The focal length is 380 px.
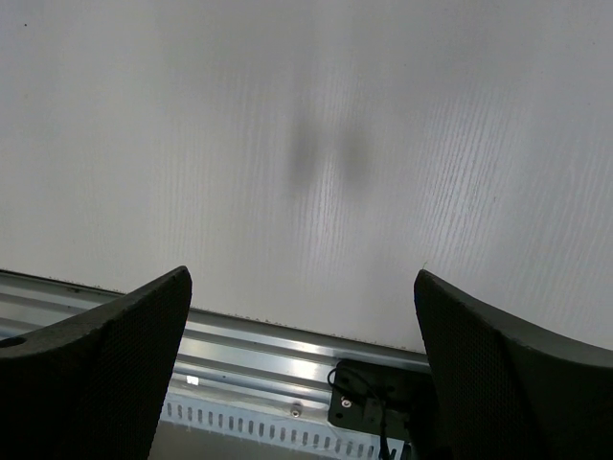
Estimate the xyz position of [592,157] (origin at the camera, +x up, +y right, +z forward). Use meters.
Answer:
(0.049, 0.193, 0.252)

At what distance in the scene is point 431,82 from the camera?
0.254 m

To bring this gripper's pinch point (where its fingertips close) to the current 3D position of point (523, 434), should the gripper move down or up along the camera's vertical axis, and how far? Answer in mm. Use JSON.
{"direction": "down", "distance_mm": 20}

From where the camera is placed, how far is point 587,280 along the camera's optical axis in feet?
0.914

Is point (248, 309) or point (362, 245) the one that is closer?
point (362, 245)

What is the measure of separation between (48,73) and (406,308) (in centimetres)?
34.4

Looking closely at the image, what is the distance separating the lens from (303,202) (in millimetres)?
295

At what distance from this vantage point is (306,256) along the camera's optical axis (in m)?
0.309

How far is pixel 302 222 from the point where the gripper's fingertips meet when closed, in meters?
0.153

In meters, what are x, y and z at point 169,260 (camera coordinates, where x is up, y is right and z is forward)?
(-0.027, -0.123, 0.331)

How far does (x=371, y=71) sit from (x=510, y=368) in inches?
9.02

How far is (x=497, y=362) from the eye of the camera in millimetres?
78

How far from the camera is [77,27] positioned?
28.0 centimetres

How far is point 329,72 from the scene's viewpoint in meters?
0.262

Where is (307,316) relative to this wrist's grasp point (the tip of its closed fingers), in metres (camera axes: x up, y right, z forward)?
(-0.058, 0.003, 0.177)

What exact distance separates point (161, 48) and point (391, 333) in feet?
0.949

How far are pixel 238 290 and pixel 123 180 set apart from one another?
13.5 cm

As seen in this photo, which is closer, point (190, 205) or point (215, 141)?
point (215, 141)

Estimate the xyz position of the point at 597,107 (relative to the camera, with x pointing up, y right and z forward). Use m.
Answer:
(0.080, 0.189, 0.243)

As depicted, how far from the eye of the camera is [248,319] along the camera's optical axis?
0.338 metres

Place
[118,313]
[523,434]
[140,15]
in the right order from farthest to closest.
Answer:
[140,15] → [118,313] → [523,434]

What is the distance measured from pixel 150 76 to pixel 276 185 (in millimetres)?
126

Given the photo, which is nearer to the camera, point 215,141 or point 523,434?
point 523,434

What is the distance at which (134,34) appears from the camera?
27.5 centimetres

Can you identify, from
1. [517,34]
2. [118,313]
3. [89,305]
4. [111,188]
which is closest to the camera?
[118,313]

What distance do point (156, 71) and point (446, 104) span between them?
214mm

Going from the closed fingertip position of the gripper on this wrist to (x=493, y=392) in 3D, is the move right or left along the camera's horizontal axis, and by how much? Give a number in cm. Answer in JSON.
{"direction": "right", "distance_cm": 4.3}
